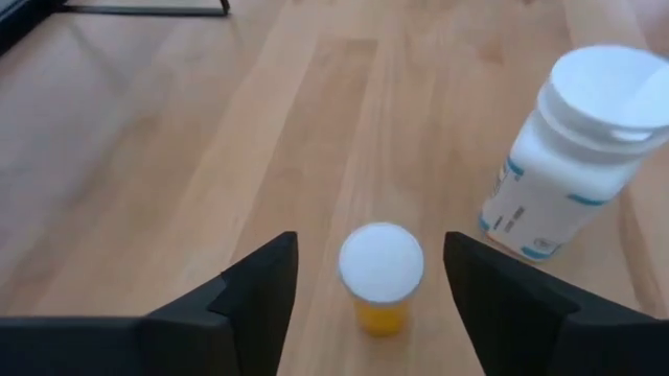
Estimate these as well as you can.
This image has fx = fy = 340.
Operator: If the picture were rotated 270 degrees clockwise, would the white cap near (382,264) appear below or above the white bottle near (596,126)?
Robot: Below
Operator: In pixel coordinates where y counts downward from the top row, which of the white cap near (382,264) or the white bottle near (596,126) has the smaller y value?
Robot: The white bottle
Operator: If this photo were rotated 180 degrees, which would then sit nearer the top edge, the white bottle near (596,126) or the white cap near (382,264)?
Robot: The white cap
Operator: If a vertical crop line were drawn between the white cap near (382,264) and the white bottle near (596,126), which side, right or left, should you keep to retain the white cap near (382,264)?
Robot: Left
